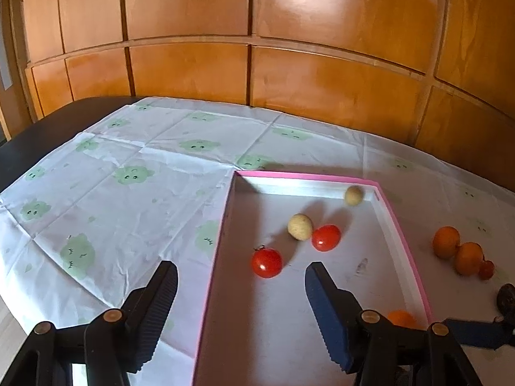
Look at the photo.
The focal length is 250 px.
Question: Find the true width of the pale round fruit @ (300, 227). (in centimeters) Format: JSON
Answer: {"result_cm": 2.6}

